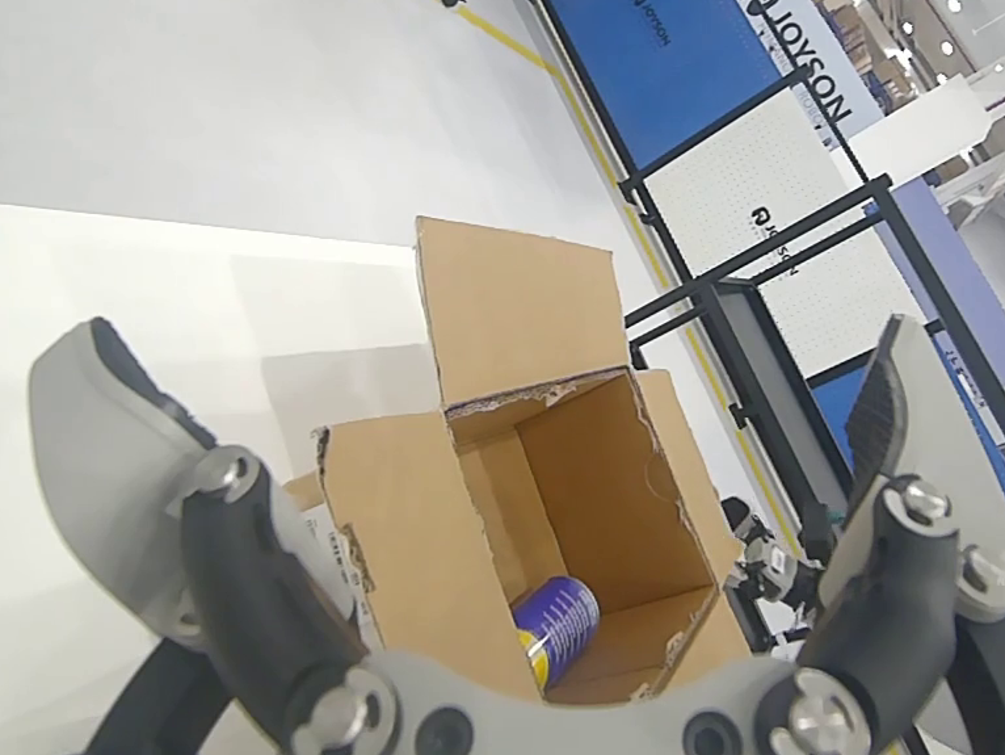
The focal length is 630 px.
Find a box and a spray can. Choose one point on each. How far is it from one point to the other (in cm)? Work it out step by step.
Box: at (589, 500), depth ≈ 65.4 cm
Spray can: at (556, 623), depth ≈ 51.3 cm
Gap across the image ≈ 6.3 cm
Depth gap = 65.4 - 51.3 = 14.1 cm
Total distance = √(gap across the image² + depth gap²) = √(6.3² + 14.1²) = 15.4 cm
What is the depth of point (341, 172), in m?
1.687
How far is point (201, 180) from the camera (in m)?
1.307
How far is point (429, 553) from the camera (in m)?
0.300
